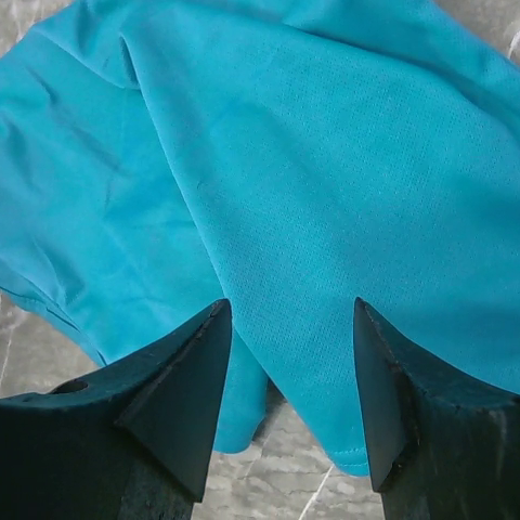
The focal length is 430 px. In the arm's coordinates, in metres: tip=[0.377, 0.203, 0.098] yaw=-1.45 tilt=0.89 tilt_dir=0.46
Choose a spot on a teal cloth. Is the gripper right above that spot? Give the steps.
Teal cloth: pixel (293, 157)
Going straight down, the gripper lands at: (343, 290)
Offset right in the image ≈ -0.026 m
Offset up in the image ≈ 0.065 m
Image right, in the arm's axes = (cos(yaw), sin(yaw)) = (cos(-1.45), sin(-1.45)) = (0.121, -0.993)
Image up, in the arm's axes = (-sin(yaw), cos(yaw)) = (0.993, 0.121)
Move = offset right × image right + offset up × image up = -0.026 × (0.121, -0.993) + 0.065 × (0.993, 0.121) = (0.061, 0.034) m
New position = tip + move = (0.377, 0.203) + (0.061, 0.034) = (0.438, 0.237) m
Distance to move = √(0.061² + 0.034²) = 0.070 m
Lined up (within 0.02 m)? 0.070 ≥ 0.02, so no
